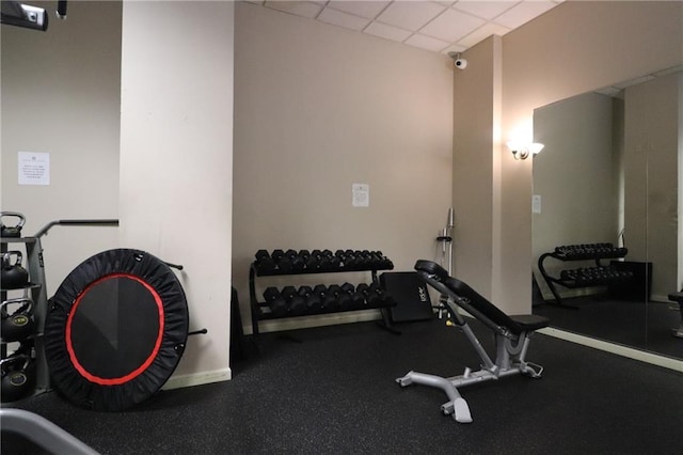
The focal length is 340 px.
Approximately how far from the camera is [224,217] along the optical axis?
2402mm

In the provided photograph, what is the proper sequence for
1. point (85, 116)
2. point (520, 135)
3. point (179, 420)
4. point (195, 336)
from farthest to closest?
point (520, 135) > point (85, 116) > point (195, 336) > point (179, 420)

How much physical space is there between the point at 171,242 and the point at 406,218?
279cm

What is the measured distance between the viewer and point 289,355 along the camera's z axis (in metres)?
2.89

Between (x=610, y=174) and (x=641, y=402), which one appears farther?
(x=610, y=174)

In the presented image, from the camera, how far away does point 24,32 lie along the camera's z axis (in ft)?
8.93

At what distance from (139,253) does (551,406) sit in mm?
2687

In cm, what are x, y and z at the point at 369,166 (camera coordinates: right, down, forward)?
(34, -73, 406)

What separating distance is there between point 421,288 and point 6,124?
4158 mm

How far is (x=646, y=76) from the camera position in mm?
2873

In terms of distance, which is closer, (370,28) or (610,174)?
(610,174)

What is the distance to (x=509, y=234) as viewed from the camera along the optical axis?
13.0 ft

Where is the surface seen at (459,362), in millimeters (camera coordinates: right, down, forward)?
(949, 1087, 2746)

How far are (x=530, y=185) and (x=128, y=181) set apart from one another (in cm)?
380

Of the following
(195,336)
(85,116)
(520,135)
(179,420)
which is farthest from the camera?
(520,135)

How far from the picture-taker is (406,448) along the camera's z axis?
65.2 inches

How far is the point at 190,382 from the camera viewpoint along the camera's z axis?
230cm

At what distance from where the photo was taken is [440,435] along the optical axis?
5.79ft

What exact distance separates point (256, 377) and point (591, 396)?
2.23 metres

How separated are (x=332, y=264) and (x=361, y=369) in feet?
3.41

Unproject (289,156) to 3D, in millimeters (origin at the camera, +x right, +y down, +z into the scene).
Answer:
(-552, -757, 3637)

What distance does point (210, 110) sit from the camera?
7.78ft

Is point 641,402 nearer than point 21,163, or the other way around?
point 641,402
